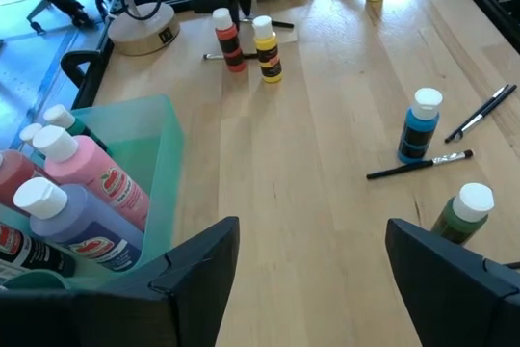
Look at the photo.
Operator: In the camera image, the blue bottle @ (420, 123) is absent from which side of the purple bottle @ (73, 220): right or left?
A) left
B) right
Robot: A
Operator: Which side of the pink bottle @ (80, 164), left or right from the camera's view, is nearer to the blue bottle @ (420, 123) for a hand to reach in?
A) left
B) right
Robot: B
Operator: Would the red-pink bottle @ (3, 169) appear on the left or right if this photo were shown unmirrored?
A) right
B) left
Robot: B
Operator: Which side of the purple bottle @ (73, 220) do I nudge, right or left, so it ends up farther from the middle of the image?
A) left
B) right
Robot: B
